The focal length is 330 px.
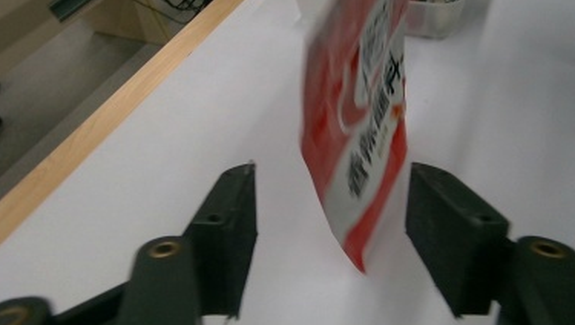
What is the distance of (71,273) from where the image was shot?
0.309m

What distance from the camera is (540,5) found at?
0.404 m

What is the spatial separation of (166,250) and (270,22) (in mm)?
485

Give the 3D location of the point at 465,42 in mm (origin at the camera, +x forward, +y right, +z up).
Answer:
(393, 213, 144)

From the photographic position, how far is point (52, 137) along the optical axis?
141.7 cm

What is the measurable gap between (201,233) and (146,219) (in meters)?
0.285

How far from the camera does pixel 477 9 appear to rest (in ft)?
1.390

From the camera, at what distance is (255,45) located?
18.55 inches

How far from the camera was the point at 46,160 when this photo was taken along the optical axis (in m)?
0.440

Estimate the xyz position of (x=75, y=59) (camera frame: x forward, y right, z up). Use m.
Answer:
(1.763, -1.097, 0.537)

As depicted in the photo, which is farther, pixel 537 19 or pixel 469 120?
pixel 537 19

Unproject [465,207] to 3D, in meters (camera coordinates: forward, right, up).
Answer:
(0.074, 0.041, -0.010)

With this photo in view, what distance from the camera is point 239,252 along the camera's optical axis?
8.4 centimetres

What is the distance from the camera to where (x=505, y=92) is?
336 mm

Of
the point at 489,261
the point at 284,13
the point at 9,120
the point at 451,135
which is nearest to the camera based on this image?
the point at 489,261

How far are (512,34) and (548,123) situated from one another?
0.466ft

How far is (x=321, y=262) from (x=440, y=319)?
95 mm

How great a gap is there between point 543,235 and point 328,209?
0.627 feet

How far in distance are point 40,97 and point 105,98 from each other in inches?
14.66

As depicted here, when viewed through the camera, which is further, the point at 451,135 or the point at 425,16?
the point at 425,16

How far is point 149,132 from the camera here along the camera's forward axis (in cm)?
40.4

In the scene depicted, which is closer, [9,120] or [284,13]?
[284,13]

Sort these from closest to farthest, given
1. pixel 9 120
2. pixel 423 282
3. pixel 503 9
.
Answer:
pixel 423 282 → pixel 503 9 → pixel 9 120
